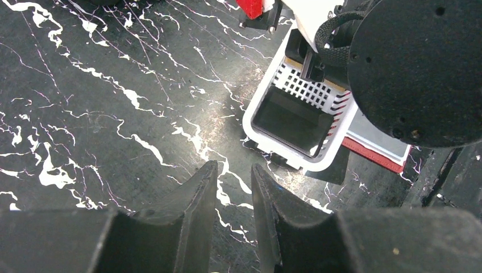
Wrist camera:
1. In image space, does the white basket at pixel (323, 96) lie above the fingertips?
Yes.
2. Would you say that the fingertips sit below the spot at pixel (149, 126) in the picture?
Yes.
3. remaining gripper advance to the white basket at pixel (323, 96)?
That'd be 16.1 centimeters.
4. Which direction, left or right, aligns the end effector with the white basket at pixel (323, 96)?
Right for the white basket at pixel (323, 96).
